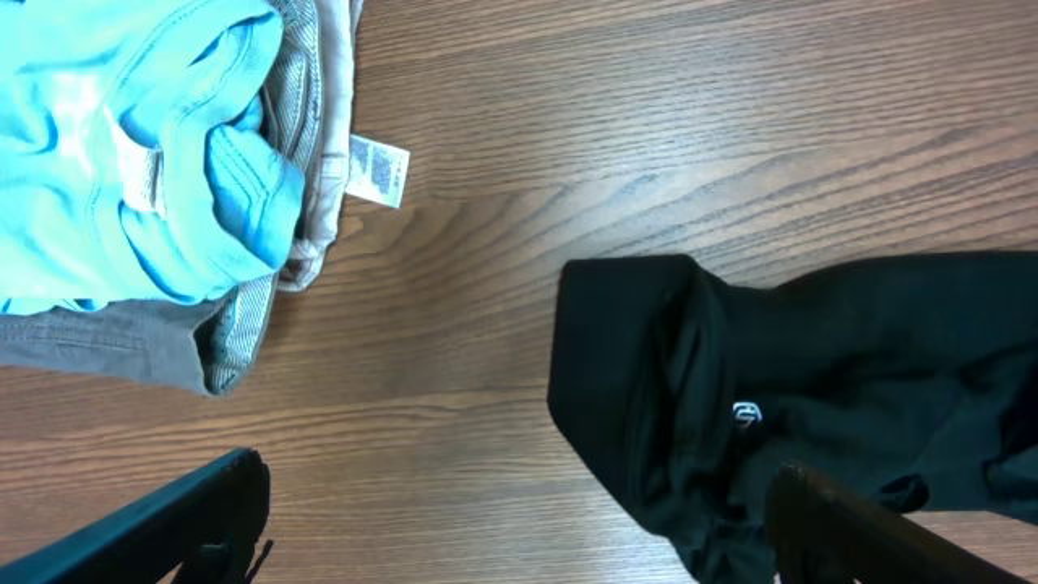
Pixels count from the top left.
Prompt: To reach the small white logo located at [748, 414], does the white tag located at [380, 161] need to go left or right, judging by the image?
Response: right

Prompt: To drag the white tag located at [380, 161] across to the small white logo located at [748, 414], does it go up or down in the image?
Response: down

Prompt: Is a gripper opening of 15 millimetres wide enough to fit around the white tag located at [380, 161]?
Response: no

